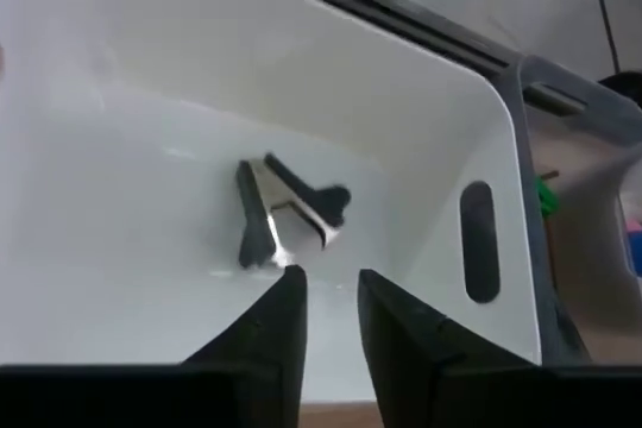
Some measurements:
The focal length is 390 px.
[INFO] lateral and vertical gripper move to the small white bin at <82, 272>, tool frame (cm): left: 10.9, then down: 2.8
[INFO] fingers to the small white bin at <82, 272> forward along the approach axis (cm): 5.9
